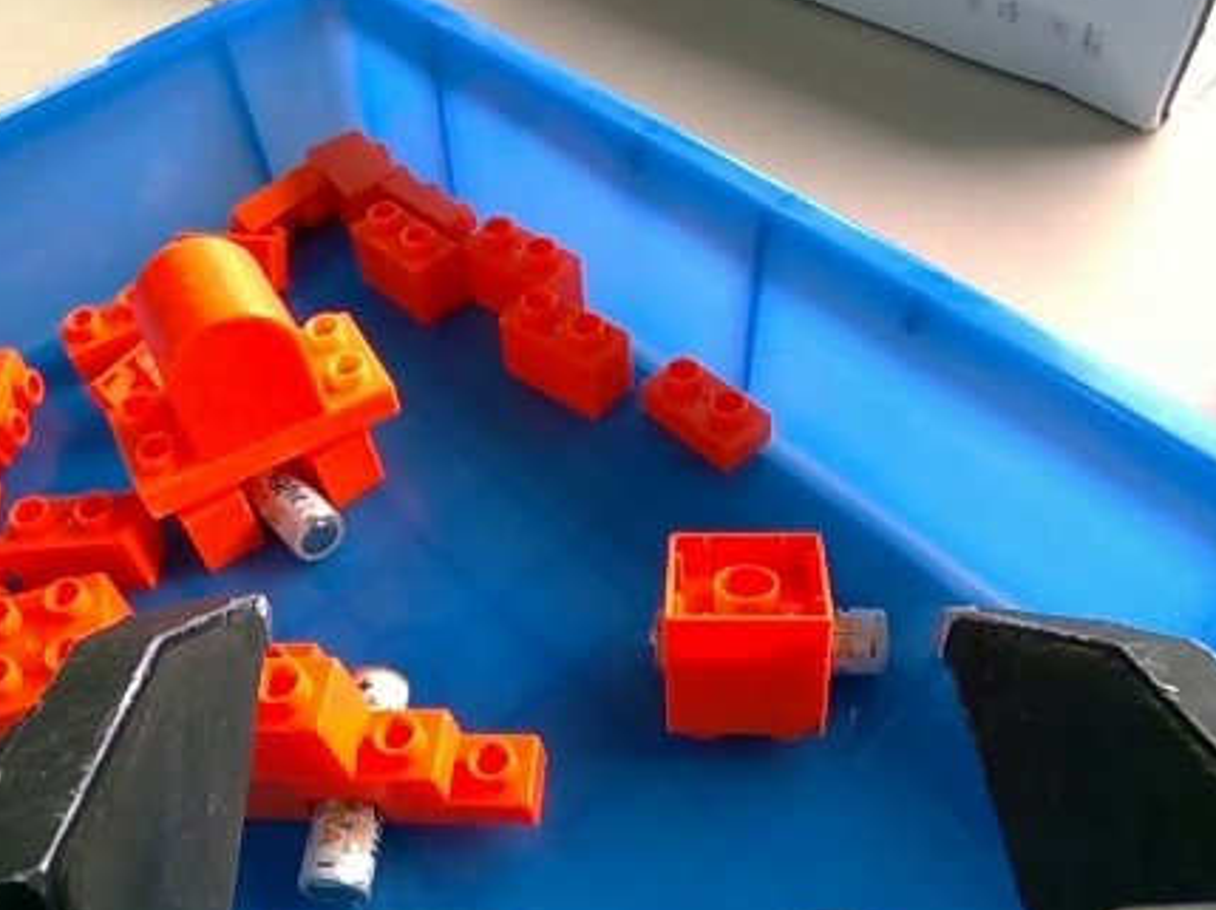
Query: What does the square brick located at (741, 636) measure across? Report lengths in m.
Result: 0.030
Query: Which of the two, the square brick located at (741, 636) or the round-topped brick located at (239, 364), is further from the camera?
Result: round-topped brick
